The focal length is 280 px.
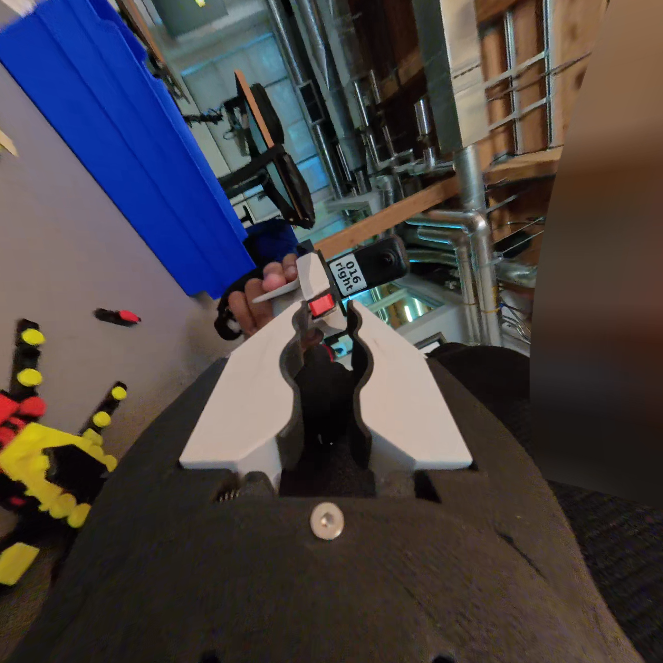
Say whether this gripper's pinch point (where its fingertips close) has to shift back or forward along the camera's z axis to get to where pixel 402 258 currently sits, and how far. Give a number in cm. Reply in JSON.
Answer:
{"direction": "forward", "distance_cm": 12.9}

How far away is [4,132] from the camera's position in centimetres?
20.1

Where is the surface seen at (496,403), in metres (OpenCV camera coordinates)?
(0.165, 0.072, 0.278)

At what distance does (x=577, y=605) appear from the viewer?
0.144 feet

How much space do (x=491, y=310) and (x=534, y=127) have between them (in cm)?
167.9

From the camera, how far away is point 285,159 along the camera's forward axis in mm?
1420

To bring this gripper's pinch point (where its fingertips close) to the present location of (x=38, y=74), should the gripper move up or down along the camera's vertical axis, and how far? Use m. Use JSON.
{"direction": "up", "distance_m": 0.213}

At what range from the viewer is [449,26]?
1.967 meters

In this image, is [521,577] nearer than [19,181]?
Yes

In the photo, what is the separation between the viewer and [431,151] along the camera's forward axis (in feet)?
8.760

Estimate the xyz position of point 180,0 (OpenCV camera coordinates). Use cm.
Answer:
(-218.0, -477.6, 401.4)

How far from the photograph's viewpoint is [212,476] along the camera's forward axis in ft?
0.200

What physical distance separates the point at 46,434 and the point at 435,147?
357.8 centimetres

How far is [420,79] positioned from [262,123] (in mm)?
3006

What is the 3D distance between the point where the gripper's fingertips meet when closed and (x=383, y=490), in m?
0.105

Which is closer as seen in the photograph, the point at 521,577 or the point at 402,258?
the point at 521,577

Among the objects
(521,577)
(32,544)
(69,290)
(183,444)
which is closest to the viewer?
(521,577)

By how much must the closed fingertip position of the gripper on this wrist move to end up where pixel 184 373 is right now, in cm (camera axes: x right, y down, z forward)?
(-14.5, 5.6, 12.2)

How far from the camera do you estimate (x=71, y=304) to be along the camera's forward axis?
182mm

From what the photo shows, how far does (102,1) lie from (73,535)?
440 mm

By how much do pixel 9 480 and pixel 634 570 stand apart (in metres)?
0.309

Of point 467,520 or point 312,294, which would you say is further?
point 312,294

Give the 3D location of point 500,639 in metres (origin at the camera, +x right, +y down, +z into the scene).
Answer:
(0.023, 0.042, 0.038)

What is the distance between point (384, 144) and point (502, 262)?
2703mm

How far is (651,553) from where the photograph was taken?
162 mm

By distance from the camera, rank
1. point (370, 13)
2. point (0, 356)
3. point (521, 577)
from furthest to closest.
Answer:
1. point (370, 13)
2. point (0, 356)
3. point (521, 577)

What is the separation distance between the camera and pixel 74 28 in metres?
0.235
